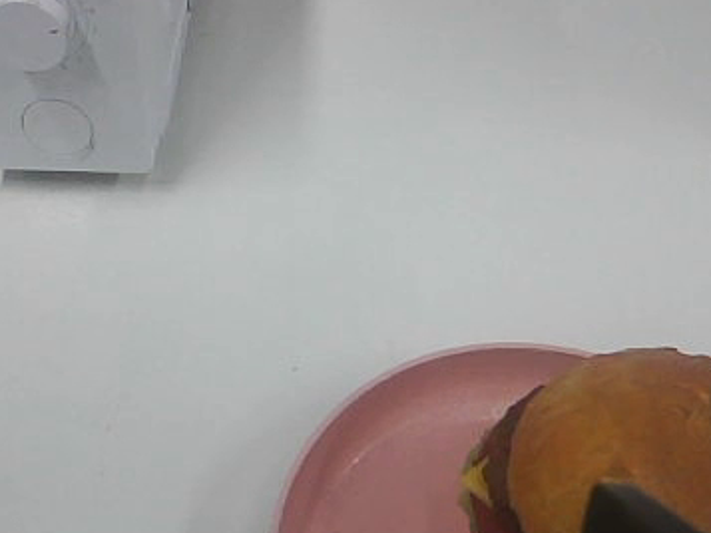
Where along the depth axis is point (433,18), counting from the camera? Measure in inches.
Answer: 25.5 in.
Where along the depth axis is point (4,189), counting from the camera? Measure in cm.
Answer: 51.5 cm.
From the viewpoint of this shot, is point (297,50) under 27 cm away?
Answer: No.
